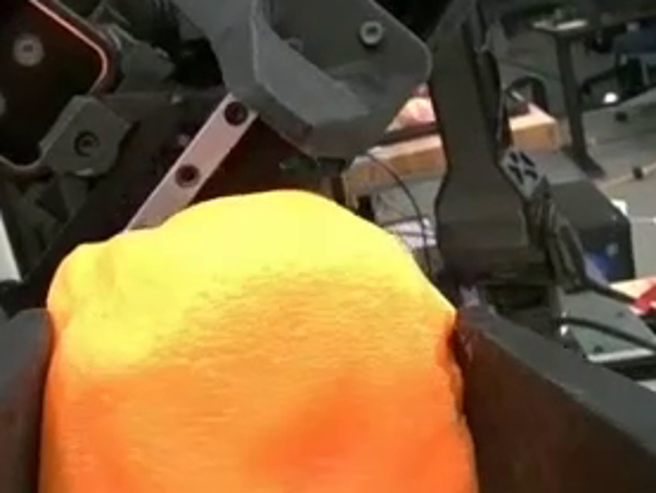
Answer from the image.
the point at (436, 423) z-depth - 9.7 cm
the point at (65, 235) camera distance - 18.5 cm
true distance the point at (5, 333) to the point at (121, 41) - 12.1 cm
the point at (169, 335) distance from viewpoint - 8.6 cm
camera range to the point at (261, 295) - 8.9 cm
depth at the point at (429, 299) - 10.1 cm
